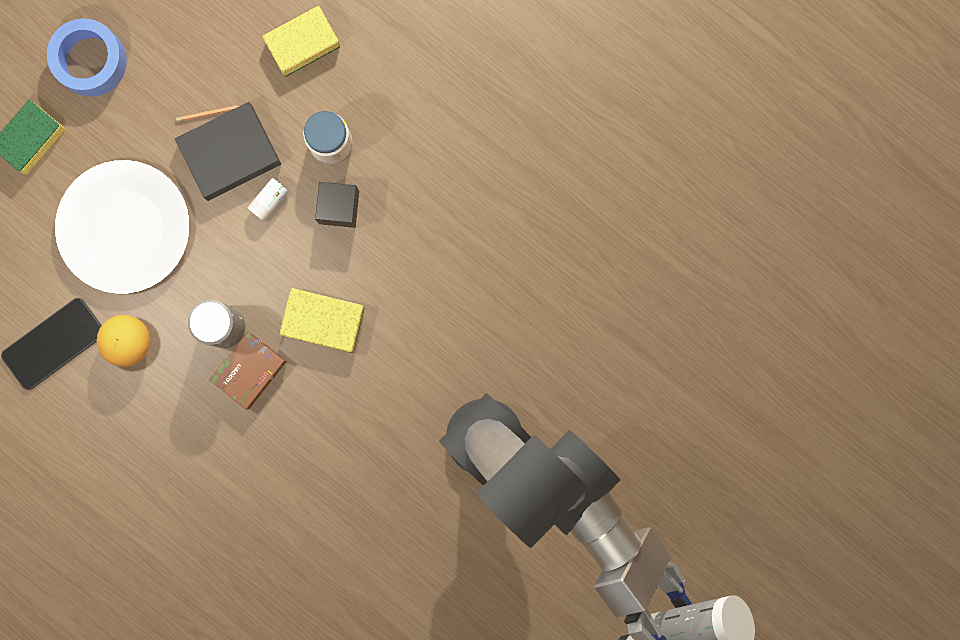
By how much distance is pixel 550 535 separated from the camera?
7.217ft

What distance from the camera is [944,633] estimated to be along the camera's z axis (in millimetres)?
2192

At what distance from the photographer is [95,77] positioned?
2193mm

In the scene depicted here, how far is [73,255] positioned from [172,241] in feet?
0.500

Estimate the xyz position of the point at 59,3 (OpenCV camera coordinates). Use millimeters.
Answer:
(-658, -495, 2249)

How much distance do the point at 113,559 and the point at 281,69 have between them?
793 millimetres

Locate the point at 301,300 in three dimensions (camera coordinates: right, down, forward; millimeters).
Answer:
(-272, -30, 2189)

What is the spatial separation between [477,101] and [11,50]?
732 millimetres

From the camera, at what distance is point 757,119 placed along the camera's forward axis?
224.0 centimetres

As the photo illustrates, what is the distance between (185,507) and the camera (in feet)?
7.221

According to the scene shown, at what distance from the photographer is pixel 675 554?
2.198 meters

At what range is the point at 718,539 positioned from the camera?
2.200 metres

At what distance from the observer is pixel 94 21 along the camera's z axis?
7.213 feet

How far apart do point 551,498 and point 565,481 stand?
25mm

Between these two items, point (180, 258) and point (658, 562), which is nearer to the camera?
point (658, 562)
